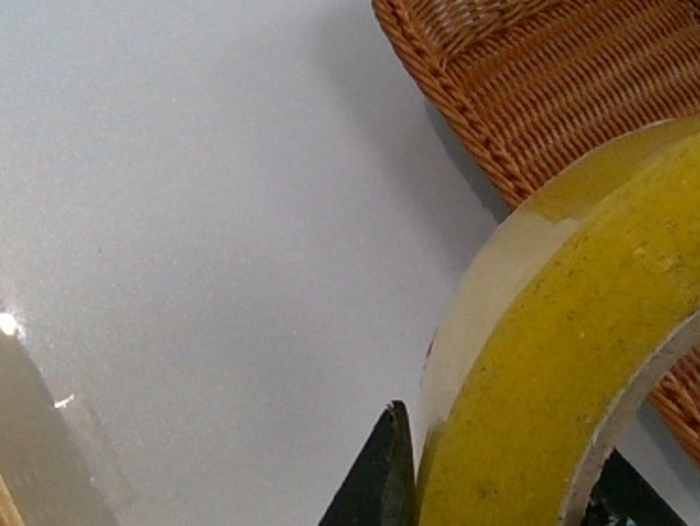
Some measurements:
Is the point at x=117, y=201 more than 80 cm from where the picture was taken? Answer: No
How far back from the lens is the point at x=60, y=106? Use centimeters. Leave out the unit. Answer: 43.7
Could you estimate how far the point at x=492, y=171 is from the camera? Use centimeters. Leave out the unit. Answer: 35.3
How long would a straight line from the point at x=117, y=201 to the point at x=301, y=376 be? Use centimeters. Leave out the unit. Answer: 13.9
